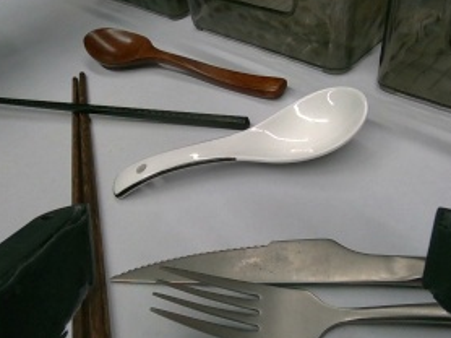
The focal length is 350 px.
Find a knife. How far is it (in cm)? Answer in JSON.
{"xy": [304, 260], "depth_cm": 14.2}
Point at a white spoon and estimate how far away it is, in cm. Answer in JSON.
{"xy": [318, 122], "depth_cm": 17.7}
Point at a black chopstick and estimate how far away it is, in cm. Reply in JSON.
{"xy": [223, 121], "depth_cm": 20.5}
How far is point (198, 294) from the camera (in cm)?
14.2
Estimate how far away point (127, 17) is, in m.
0.35
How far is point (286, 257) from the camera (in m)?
0.14
